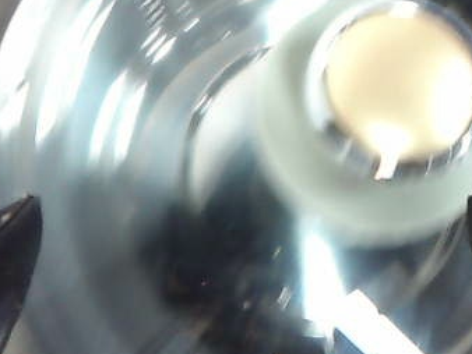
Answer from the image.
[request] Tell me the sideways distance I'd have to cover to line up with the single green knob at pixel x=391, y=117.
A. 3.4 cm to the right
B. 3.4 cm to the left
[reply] A. 3.4 cm to the right
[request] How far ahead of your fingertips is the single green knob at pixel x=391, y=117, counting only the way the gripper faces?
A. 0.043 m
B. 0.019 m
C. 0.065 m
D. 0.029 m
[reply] D. 0.029 m
